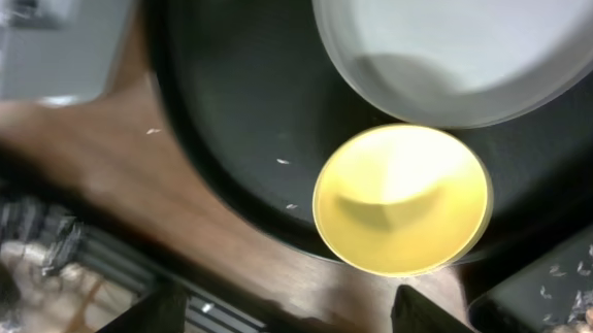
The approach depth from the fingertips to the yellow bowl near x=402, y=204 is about 17.7 cm.
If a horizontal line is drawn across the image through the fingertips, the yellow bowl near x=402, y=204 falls above it.
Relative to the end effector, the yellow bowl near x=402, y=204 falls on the right.
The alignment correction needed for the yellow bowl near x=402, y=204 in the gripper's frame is 9.8 cm right and 6.6 cm down.
